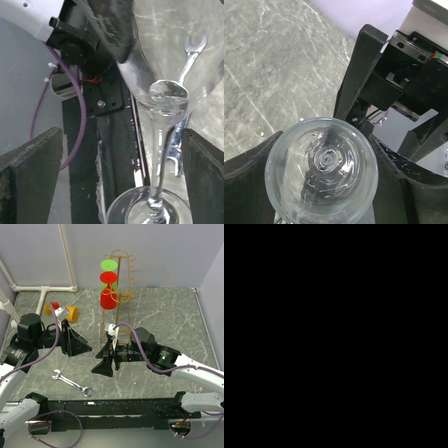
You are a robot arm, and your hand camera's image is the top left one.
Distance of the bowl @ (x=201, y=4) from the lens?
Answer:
approx. 0.081 m
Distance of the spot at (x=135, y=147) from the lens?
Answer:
approx. 0.432 m
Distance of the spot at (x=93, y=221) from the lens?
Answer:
approx. 0.414 m
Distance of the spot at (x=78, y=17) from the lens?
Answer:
approx. 0.383 m
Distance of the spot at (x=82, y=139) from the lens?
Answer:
approx. 0.469 m
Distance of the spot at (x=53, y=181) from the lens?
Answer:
approx. 0.137 m
